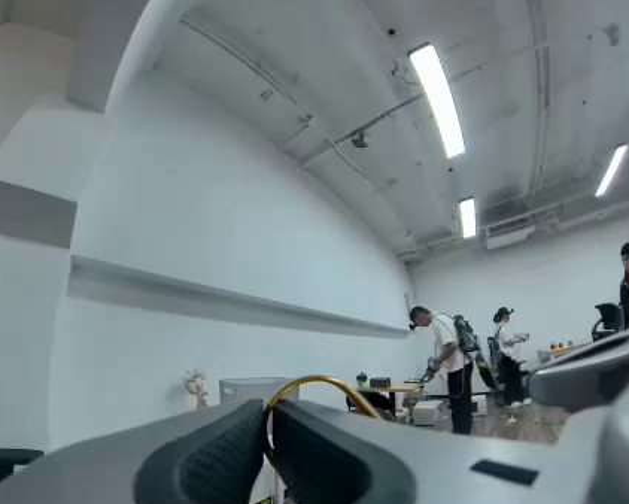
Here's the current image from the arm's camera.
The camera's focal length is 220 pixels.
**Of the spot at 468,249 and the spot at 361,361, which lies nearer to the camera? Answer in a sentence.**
Comparing the spot at 468,249 with the spot at 361,361, the nearer to the camera is the spot at 361,361.

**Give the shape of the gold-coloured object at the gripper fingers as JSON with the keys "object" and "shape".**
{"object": "gold-coloured object", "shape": "curved arc"}

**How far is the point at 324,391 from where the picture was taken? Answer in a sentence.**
The depth of the point at 324,391 is 1.83 m.

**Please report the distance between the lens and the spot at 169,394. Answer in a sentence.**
From where the picture was taken, the spot at 169,394 is about 0.81 m away.

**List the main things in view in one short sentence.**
In view are dark gripper fingers, a curved gold-coloured object, people wearing caps, a flower arrangement, tables, white walls and ceiling lights.

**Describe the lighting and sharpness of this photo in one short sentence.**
The room is lit by bright ceiling lights, but the image is rather soft and lacks fine detail.

